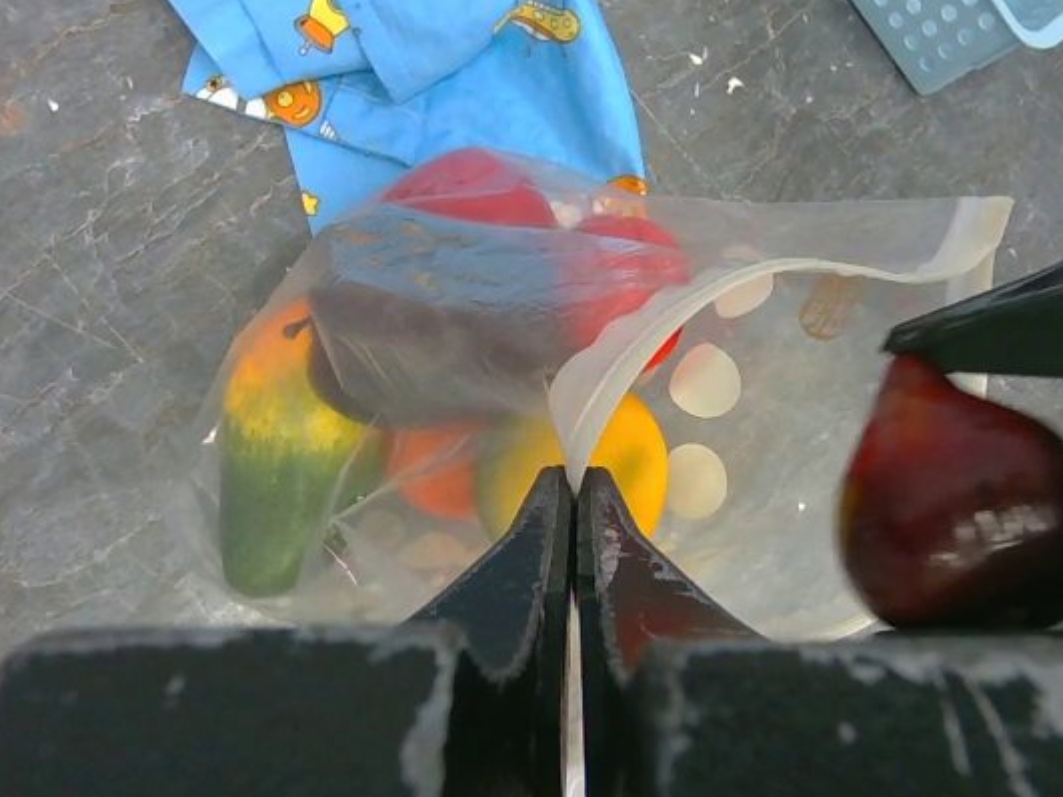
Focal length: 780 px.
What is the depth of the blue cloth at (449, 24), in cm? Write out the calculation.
True size ≈ 18.8 cm
Edge pixels: (188, 68), (593, 1)
Apparent size = √((593 − 188)² + (68 − 1)²) = 411 px
Distance from the camera = focal length × true size ÷ apparent size = 780 × 18.8 ÷ 411 = 35.7 cm
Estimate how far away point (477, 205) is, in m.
0.270
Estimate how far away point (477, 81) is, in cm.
38.5
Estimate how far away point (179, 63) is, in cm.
35.7
